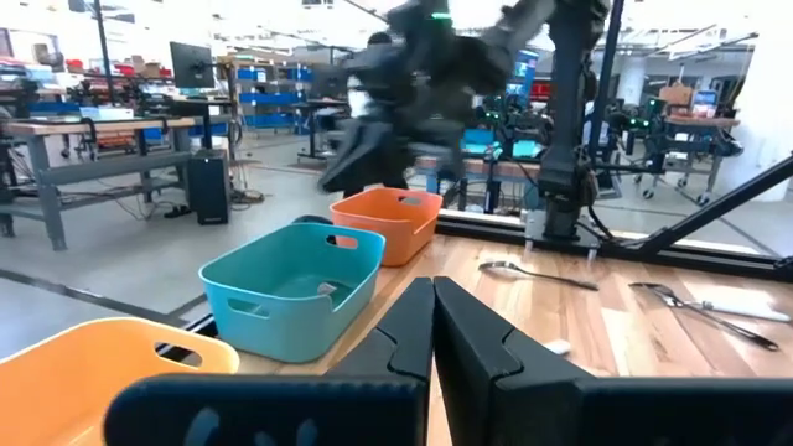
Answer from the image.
the yellow bin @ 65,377 horizontal offset from tool tip = left: 25.0 centimetres
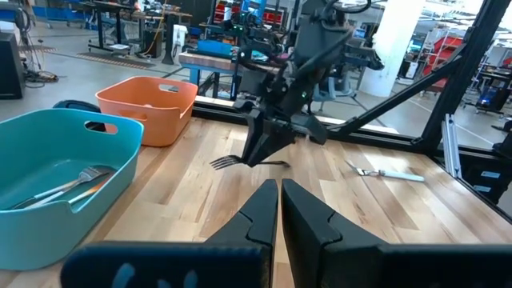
the fork @ 230,160 horizontal offset from tool tip = left: 6.1 centimetres
